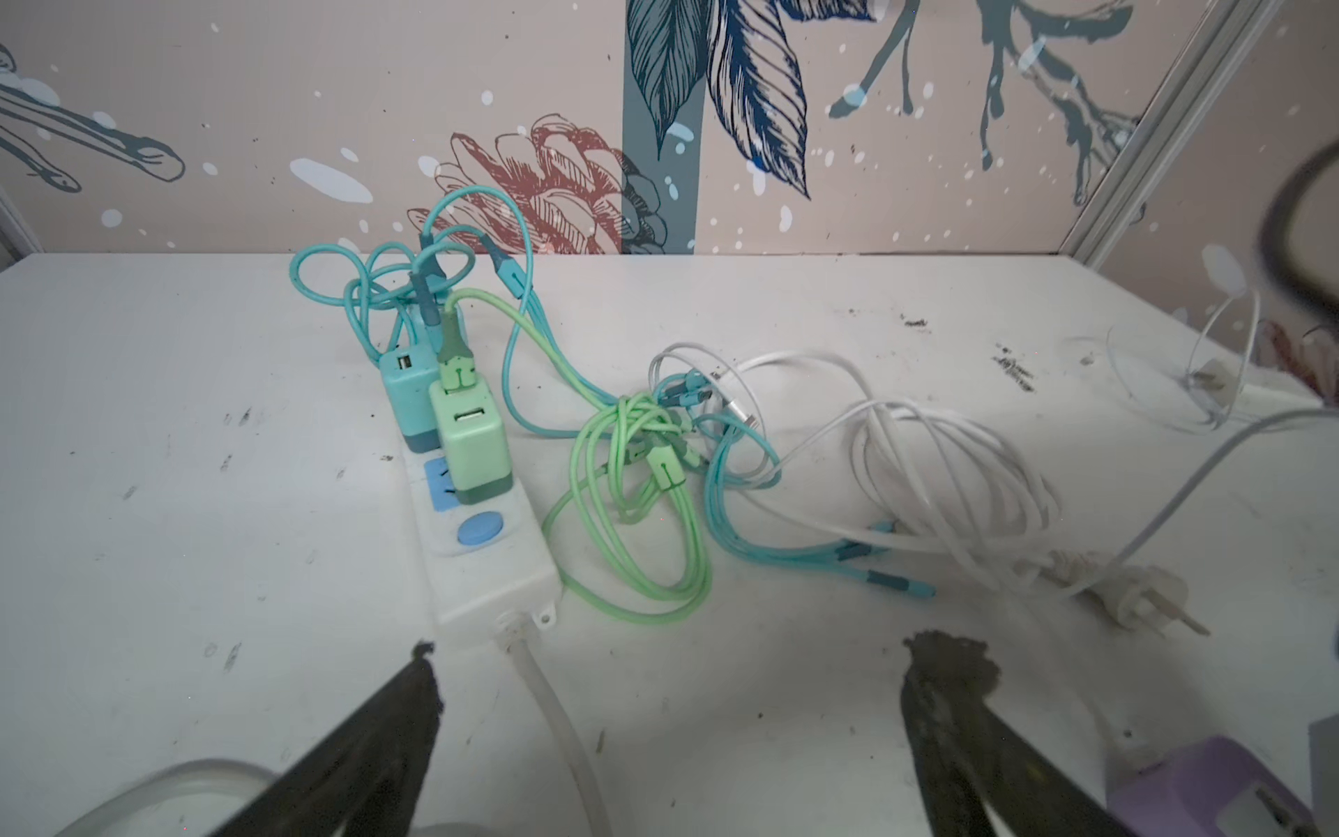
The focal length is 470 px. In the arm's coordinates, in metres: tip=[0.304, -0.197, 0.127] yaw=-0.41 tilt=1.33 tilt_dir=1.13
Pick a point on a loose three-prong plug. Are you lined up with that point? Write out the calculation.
Loose three-prong plug: pixel (1137, 586)
Going straight down, the gripper lands at: (628, 826)
Offset right in the picture ≈ 0.266 m
Offset up in the picture ≈ 0.091 m
Picture right, in the arm's axes = (cos(yaw), sin(yaw)) = (cos(-0.41), sin(-0.41)) = (0.917, -0.399)
Picture up, in the arm's axes = (-sin(yaw), cos(yaw)) = (0.399, 0.917)
Move = offset right × picture right + offset up × picture up = 0.266 × (0.917, -0.399) + 0.091 × (0.399, 0.917) = (0.280, -0.023) m
New position = tip + move = (0.304, -0.197) + (0.280, -0.023) = (0.584, -0.220) m
Distance to move = √(0.280² + (-0.023)²) = 0.281 m
Lined up (within 0.02 m)? 0.281 ≥ 0.02, so no
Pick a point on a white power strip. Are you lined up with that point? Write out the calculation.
White power strip: pixel (492, 579)
Going straight down, the gripper lands at: (628, 826)
Offset right in the picture ≈ -0.063 m
Offset up in the picture ≈ 0.072 m
Picture right, in the arm's axes = (cos(yaw), sin(yaw)) = (cos(-0.41), sin(-0.41)) = (0.917, -0.399)
Picture up, in the arm's axes = (-sin(yaw), cos(yaw)) = (0.399, 0.917)
Move = offset right × picture right + offset up × picture up = -0.063 × (0.917, -0.399) + 0.072 × (0.399, 0.917) = (-0.029, 0.091) m
New position = tip + move = (0.304, -0.197) + (-0.029, 0.091) = (0.275, -0.106) m
Distance to move = √((-0.029)² + 0.091²) = 0.096 m
Lined up (within 0.02 m)? 0.096 ≥ 0.02, so no
